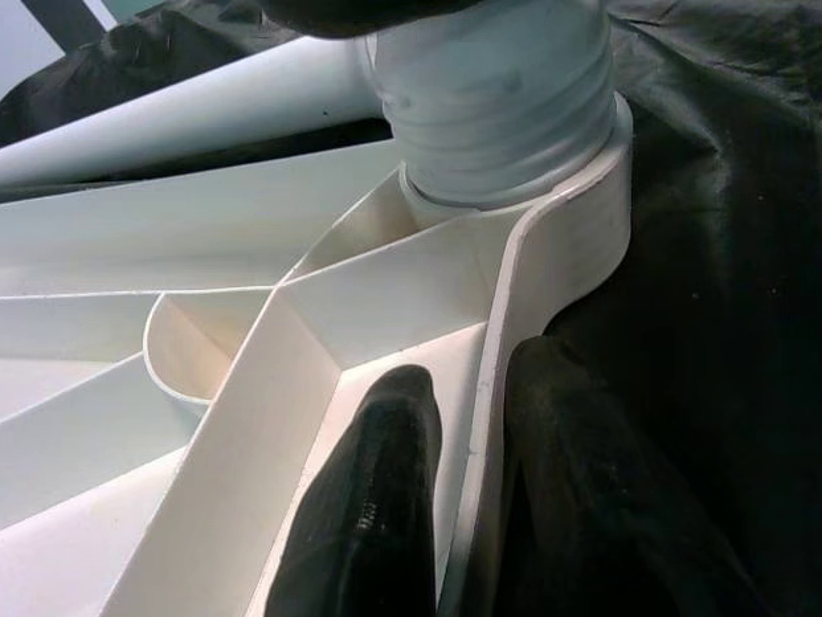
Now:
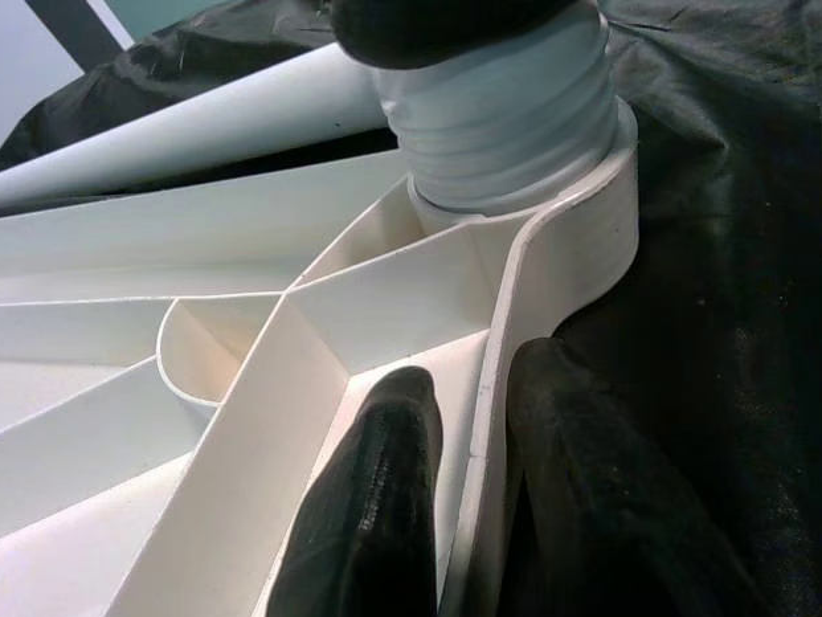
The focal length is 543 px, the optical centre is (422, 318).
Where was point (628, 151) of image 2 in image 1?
[623, 145]
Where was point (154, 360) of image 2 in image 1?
[141, 357]
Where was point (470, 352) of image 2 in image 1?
[466, 346]
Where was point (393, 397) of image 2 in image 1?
[392, 396]
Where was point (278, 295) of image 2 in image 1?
[269, 290]
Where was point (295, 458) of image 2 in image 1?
[288, 452]
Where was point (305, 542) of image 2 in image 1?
on the gripper
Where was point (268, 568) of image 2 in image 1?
[261, 563]
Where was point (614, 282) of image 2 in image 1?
[609, 275]
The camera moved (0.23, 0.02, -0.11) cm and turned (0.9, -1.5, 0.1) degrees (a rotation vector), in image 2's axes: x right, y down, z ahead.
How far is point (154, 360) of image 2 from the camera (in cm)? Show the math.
In image 1: (141, 357)
Lens distortion: small
Corrected for the turn = (141, 357) rotated by (-0.9, 1.5, -0.1) degrees = (159, 365)
Shift in x = 159 - 154 = 5 px, too small to triangulate
Estimated depth ≈ 15.8 cm
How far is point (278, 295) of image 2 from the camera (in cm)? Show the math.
In image 1: (269, 290)
Lens distortion: small
Corrected for the turn = (269, 290) rotated by (-0.9, 1.5, -0.1) degrees = (284, 299)
Shift in x = 284 - 278 = 6 px, too small to triangulate
Estimated depth ≈ 16.1 cm
